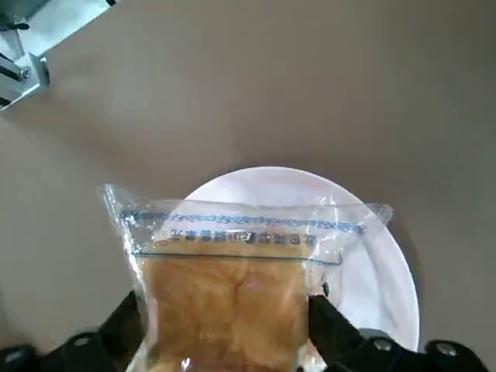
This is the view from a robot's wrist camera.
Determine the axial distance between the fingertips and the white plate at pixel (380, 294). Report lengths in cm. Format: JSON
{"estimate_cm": 2.8}
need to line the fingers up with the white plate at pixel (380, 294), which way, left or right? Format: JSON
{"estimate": "right"}
